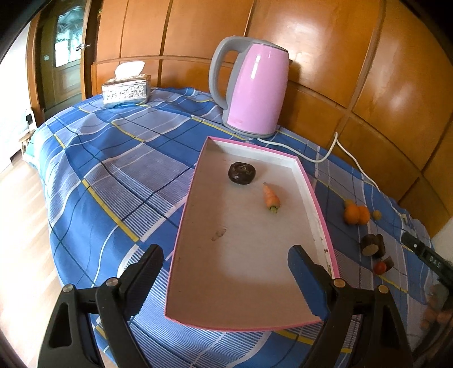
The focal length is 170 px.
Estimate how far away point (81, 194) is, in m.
0.204
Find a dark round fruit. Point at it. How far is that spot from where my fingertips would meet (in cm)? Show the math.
Where the fingertips would meet: at (224, 242), depth ≈ 13.1 cm
Dark round fruit: at (241, 173), depth ≈ 26.5 cm
Ahead = object depth - fingertip depth = 26.5 - 13.1 = 13.4 cm
Right of the fingertips ≈ 2.5 cm
Down from the fingertips ≈ -7.2 cm
Distance = sqrt(ahead^2 + right^2 + down^2) = sqrt(13.4^2 + 2.5^2 + (-7.2)^2) = 15.4 cm
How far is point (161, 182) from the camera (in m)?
0.255
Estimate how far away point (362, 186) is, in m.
0.399
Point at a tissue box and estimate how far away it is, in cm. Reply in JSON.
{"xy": [134, 90], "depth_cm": 44.4}
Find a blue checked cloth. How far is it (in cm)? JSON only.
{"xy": [115, 170], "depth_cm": 25.1}
